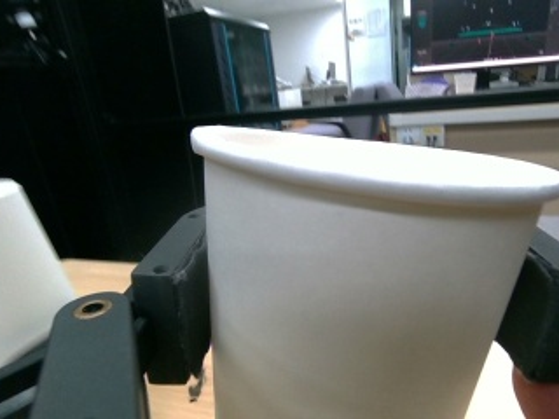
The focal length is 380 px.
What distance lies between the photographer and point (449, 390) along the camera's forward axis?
0.221 feet

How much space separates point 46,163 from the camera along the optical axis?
1.318 meters

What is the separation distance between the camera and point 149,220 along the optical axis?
60.42 inches

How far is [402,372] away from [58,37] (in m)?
1.510

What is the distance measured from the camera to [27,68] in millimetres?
1241

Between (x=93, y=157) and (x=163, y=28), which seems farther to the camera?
(x=93, y=157)

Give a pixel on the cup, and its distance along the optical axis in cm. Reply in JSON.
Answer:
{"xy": [365, 288], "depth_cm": 5.7}

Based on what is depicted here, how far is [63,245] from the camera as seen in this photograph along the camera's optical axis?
1.374 meters

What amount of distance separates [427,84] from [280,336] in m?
1.669

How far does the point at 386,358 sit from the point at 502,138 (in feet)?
4.631

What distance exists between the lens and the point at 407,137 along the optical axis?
1356 mm

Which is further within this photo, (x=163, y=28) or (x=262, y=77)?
(x=262, y=77)

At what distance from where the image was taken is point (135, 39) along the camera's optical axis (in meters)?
1.273

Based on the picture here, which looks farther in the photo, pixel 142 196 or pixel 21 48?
pixel 142 196

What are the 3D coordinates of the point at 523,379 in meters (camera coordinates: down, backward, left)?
(0.036, -0.075, -0.052)

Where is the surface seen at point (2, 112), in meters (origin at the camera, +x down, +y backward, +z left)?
(-0.288, -1.199, 0.817)

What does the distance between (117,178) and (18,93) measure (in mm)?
393

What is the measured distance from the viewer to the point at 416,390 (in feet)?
0.212
